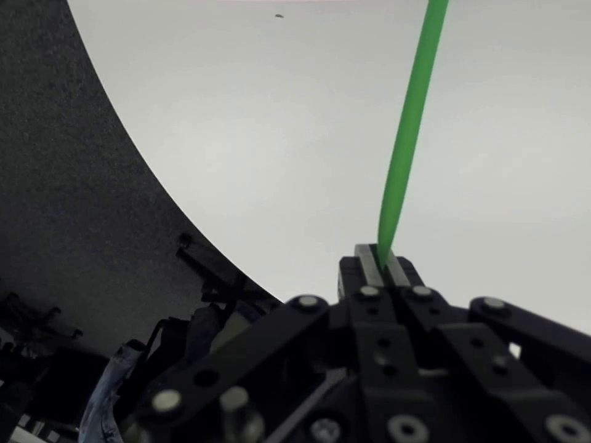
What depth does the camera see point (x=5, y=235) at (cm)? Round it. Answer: Approx. 249 cm.
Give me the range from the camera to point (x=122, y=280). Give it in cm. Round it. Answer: Approx. 250 cm.
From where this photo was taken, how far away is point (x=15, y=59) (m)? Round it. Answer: Approx. 1.48 m.
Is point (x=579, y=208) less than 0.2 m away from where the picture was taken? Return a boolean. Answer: False
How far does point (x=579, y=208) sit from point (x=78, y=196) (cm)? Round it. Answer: Approx. 204 cm.
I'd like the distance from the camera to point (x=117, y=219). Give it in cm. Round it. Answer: Approx. 204 cm.
